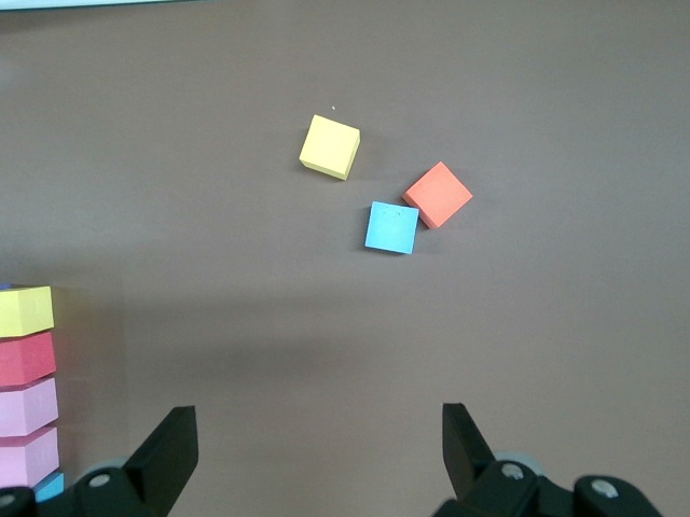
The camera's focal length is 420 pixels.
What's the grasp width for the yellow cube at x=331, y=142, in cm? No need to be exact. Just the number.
7
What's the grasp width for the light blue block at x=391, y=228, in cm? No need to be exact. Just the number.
6
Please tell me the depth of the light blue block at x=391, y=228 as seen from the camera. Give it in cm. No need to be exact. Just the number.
54
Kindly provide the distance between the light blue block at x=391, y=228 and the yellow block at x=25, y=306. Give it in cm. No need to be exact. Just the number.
52
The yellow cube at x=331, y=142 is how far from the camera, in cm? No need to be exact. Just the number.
53
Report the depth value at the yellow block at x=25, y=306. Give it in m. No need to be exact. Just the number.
0.57
